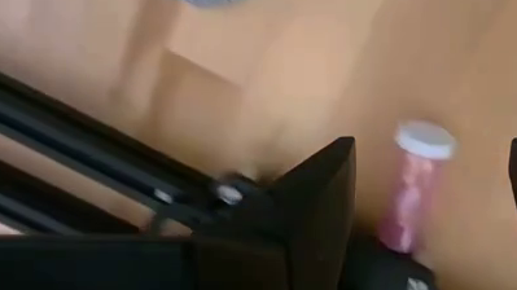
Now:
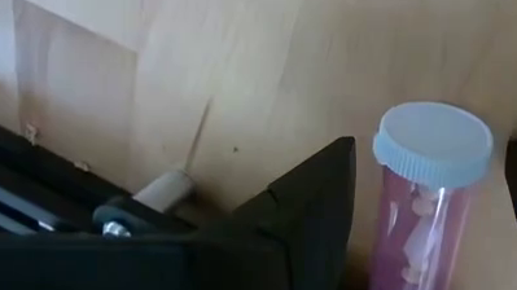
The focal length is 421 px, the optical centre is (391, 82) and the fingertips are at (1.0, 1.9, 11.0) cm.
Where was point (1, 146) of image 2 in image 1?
[135, 151]
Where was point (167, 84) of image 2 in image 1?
[259, 110]
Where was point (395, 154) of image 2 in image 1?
[410, 142]
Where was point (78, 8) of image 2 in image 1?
[214, 59]
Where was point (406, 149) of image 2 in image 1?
[415, 140]
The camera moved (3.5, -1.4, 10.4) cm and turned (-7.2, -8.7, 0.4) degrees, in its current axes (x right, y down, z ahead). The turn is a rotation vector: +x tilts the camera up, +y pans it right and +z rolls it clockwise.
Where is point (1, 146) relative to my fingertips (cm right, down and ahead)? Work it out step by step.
In image 1: (135, 151)
Lens distortion: small
With the camera's turn undone = (135, 151) rotated by (7.2, 8.7, -0.4) degrees = (218, 96)
Shift in x = 218 − 1 = 217 px
Pixels from centre = 218 − 391 = -173 px
Depth = (focal length × move right − pixels from centre × move ahead) / shift = (421 × 3.5 − (-173) × 10.4) / 217 = (1473.5 − (-1799.2)) / 217 = 3272.7 / 217 = 15.1 cm
Right of the camera ≈ -14.2 cm
Down from the camera ≈ 2.3 cm
Offset = (right, down, depth) − fingertips = (-14.2, 2.3, 15.1) − (1.0, 1.9, 11.0) = (-15.2, 0.4, 4.1) cm
Between the fingers? no
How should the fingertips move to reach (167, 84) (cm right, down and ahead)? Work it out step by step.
In image 1: (259, 110)
Lens distortion: small
With the camera's turn undone = (259, 110) rotated by (7.2, 8.7, -0.4) degrees = (327, 58)
Shift in x = 327 − 167 = 160 px
Pixels from centre = 327 − 391 = -64 px
Depth = (focal length × move right − pixels from centre × move ahead) / shift = (421 × 3.5 − (-64) × 10.4) / 160 = (1473.5 − (-665.6)) / 160 = 2139.1 / 160 = 13.4 cm
Right of the camera = (x − centre x) × depth / focal length = (167 − 391) × 13.4 / 421 = -7.1 cm
Down from the camera = (y − centre y) × depth / focal length = (84 − 82) × 13.4 / 421 = 0.1 cm
Offset = (right, down, depth) − fingertips = (-7.1, 0.1, 13.4) − (1.0, 1.9, 11.0) = (-8.1, -1.8, 2.4) cm
Between the fingers? no
